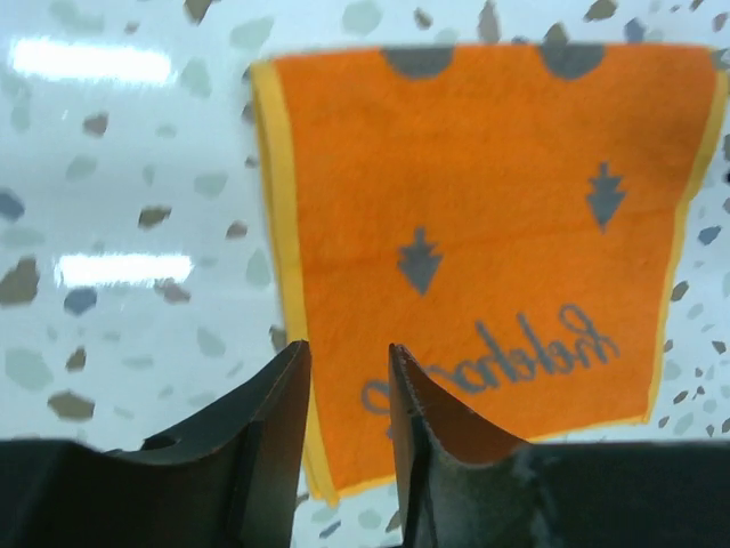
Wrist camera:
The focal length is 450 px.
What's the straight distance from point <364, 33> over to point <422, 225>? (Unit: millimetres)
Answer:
approx. 96mm
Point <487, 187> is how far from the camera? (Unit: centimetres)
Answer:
approx. 23.8cm
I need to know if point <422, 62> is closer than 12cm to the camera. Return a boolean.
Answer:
false
